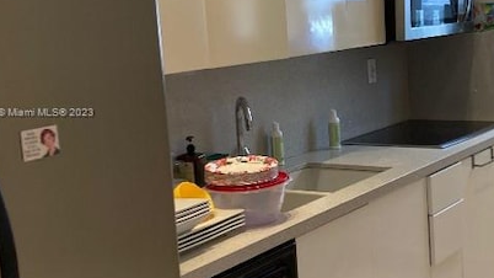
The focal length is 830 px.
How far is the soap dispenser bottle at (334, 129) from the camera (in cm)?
341.0
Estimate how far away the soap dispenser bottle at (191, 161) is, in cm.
259.6
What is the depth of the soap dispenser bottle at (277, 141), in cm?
306.2
